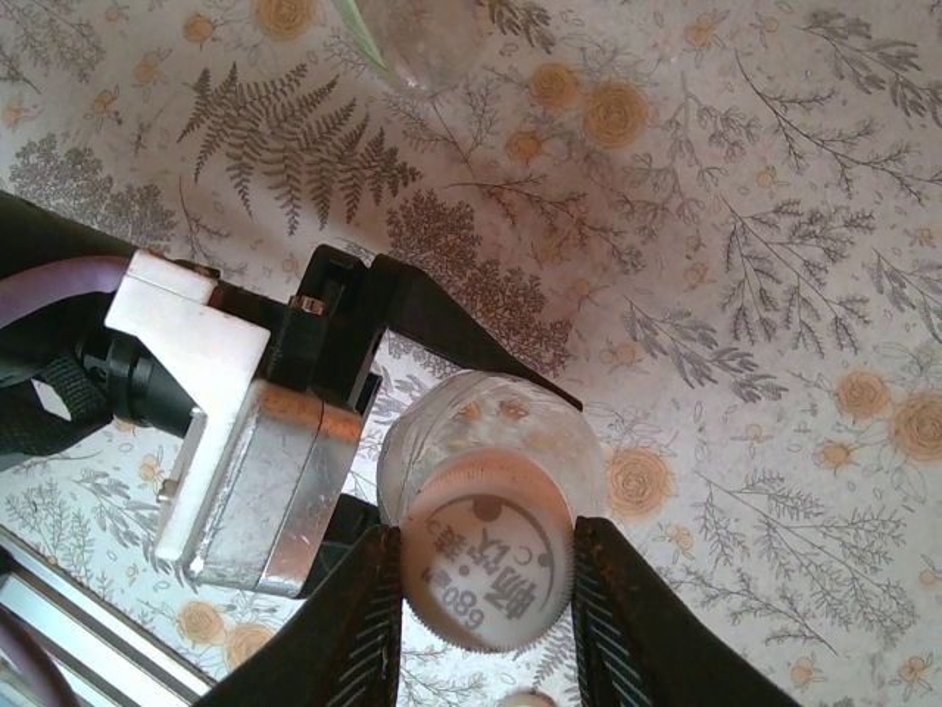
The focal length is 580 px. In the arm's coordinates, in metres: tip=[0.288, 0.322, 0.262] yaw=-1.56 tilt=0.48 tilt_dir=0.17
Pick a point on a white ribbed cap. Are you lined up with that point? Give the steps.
White ribbed cap: pixel (486, 573)
Where the gripper would land: (485, 550)
Gap right in the picture ≈ 0.001 m
Gap up in the picture ≈ -0.002 m
Picture right, in the arm's axes = (cos(yaw), sin(yaw)) = (cos(-1.56), sin(-1.56)) = (0.011, -1.000)
Picture up, in the arm's axes = (-sin(yaw), cos(yaw)) = (1.000, 0.011)
Move = gap right × picture right + gap up × picture up = 0.001 × (0.011, -1.000) + (-0.002) × (1.000, 0.011) = (-0.002, -0.001) m
New position = tip + move = (0.288, 0.322) + (-0.002, -0.001) = (0.286, 0.321) m
Length of the move = √((-0.002)² + (-0.001)²) = 0.002 m
Lined up (within 0.02 m)? 0.002 < 0.02, so yes
